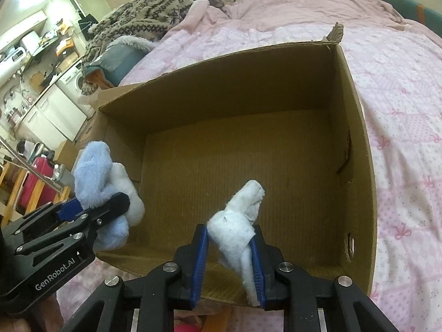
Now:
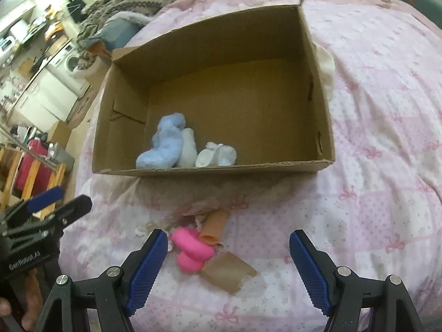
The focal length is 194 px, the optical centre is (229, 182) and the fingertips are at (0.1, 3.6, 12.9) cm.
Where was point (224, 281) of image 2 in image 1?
out of view
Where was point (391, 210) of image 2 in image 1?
[412, 303]
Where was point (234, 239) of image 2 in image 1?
out of view
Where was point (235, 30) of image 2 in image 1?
[252, 73]
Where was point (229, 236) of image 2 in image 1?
out of view
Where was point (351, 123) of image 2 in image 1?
[382, 193]
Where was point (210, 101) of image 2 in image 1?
[217, 164]
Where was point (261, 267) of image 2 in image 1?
out of view
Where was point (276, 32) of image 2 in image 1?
[305, 77]
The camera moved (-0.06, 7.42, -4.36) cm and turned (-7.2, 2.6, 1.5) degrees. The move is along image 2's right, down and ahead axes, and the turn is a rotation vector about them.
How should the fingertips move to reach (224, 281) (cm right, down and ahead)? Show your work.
In image 1: out of view, so can't triangulate
Depth ≈ 18.2 cm
Right of the camera ≈ -0.6 cm
Down from the camera ≈ 10.2 cm
Offset = (right, down, depth) - fingertips = (-0.6, 10.2, 18.2) - (0.1, 3.6, 12.9) = (-0.7, 6.6, 5.3) cm
Is that point where the fingertips would close? no
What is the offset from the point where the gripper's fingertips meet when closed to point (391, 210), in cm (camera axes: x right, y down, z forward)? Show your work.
In image 1: (412, 303)
Lens distortion: too large to triangulate
Depth ≈ 16.7 cm
Right of the camera ≈ 18.9 cm
Down from the camera ≈ 3.3 cm
Offset = (right, down, depth) - fingertips = (18.9, 3.3, 16.7) - (0.1, 3.6, 12.9) = (18.8, -0.3, 3.8) cm
Is that point where the fingertips would close? no
